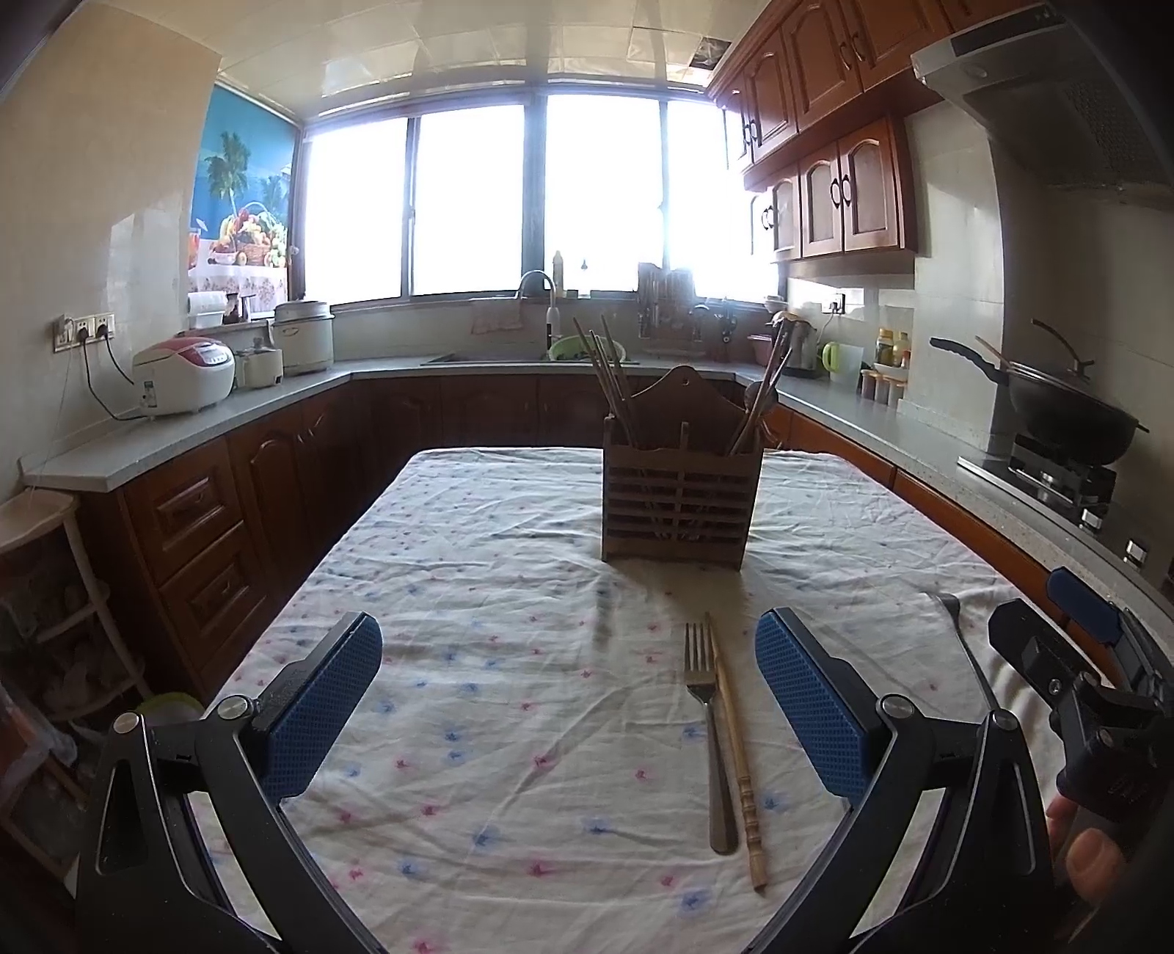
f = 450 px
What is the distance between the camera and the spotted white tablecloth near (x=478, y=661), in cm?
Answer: Approximately 30.2 centimeters.
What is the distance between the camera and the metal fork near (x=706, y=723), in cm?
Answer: Approximately 24.6 centimeters.
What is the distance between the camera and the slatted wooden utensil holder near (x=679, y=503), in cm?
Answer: Approximately 41.0 centimeters.
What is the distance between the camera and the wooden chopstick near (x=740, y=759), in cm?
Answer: Approximately 21.5 centimeters.
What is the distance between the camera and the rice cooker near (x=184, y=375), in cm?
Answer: Approximately 87.2 centimeters.
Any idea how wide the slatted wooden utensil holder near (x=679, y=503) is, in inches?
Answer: Roughly 5.7 inches.
